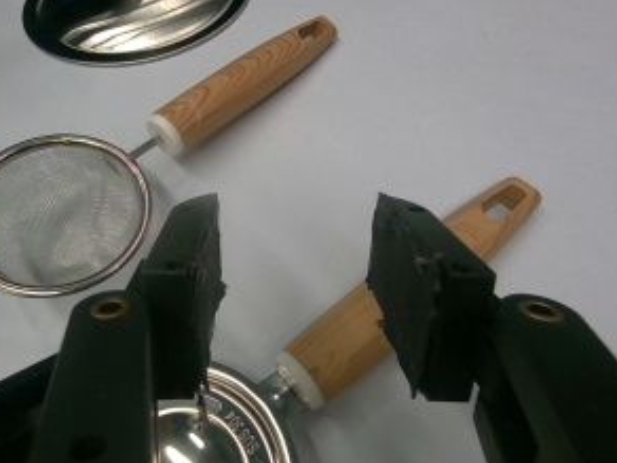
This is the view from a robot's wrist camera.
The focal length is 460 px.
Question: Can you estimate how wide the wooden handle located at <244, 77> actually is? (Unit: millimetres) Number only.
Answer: 22

